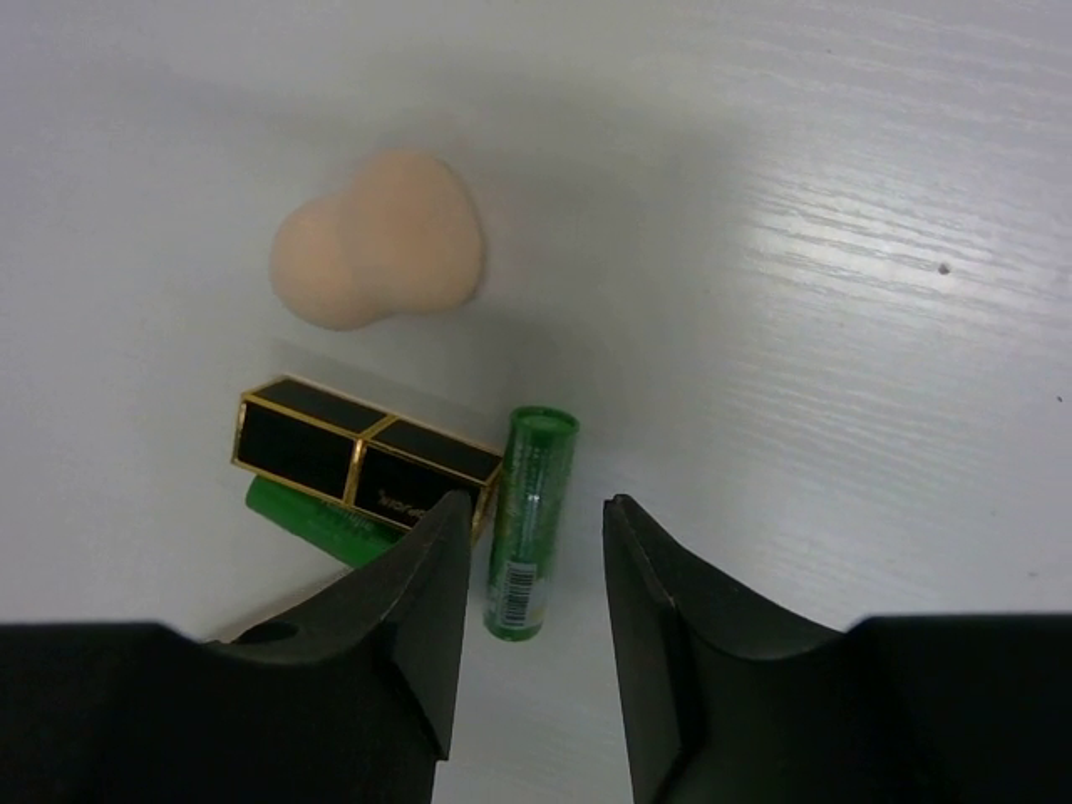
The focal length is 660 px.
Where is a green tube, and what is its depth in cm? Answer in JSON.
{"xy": [538, 461], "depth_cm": 17.4}
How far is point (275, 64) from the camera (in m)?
0.175
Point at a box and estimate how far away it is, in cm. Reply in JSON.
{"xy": [344, 451], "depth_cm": 17.8}
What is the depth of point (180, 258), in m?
0.196
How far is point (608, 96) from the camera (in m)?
0.161
